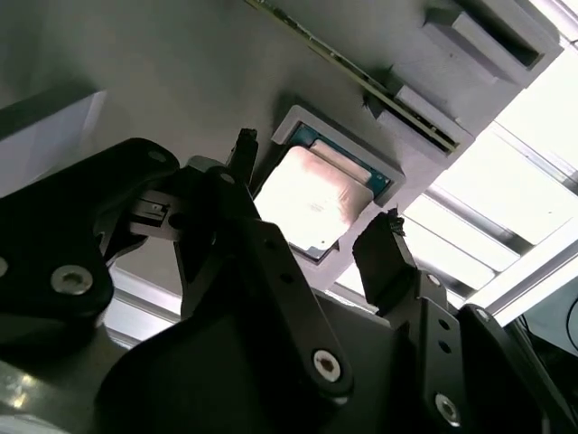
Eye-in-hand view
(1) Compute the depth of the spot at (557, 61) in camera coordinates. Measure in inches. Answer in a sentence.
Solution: The distance from the camera to the spot at (557, 61) is 5.6 inches.
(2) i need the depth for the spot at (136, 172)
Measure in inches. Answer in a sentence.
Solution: From the viewpoint of this photo, the spot at (136, 172) is 3.7 inches away.
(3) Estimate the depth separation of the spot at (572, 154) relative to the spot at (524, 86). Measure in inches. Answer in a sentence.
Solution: The additional distance from the camera to the spot at (572, 154), beyond the spot at (524, 86), is 1.8 inches.
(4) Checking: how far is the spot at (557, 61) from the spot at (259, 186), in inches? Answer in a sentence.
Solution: The estimated distance from the spot at (259, 186) to the spot at (557, 61) is 5.2 inches.
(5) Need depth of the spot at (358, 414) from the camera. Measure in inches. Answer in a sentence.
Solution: The photo places the spot at (358, 414) at a depth of 2.4 inches.
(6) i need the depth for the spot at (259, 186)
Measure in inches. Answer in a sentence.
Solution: In this image, the depth of the spot at (259, 186) is roughly 6.3 inches.
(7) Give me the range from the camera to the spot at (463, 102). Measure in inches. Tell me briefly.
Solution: The depth of the spot at (463, 102) is 5.7 inches.
